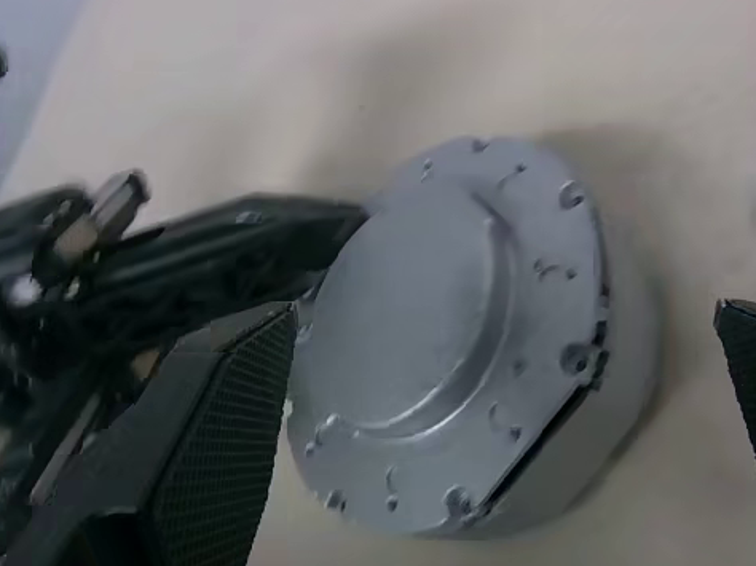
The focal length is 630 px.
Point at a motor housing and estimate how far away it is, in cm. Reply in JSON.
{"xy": [576, 464], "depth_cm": 12.2}
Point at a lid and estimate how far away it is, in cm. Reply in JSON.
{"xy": [423, 298], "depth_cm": 13.2}
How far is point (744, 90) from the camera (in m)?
0.148
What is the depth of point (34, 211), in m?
0.153
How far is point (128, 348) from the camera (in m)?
0.156
